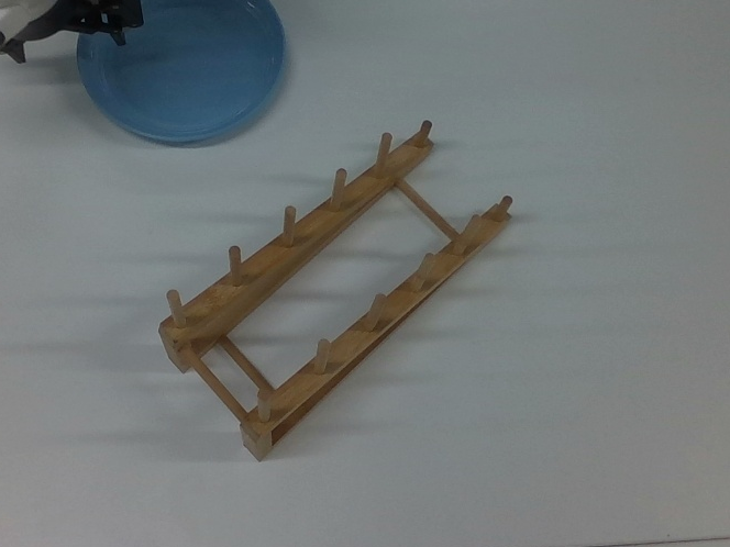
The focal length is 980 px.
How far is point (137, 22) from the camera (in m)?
0.850
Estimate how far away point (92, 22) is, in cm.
84.0
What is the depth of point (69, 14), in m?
0.779
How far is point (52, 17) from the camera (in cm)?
75.6
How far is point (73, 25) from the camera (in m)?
0.817
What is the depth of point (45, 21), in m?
0.757
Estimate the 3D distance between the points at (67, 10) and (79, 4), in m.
0.031
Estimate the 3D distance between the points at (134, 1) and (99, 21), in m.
0.037
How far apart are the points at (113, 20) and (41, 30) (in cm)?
10.0
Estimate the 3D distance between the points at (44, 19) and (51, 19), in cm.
0.6
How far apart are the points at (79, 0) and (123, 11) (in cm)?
4.3
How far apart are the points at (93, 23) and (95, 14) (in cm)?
0.9
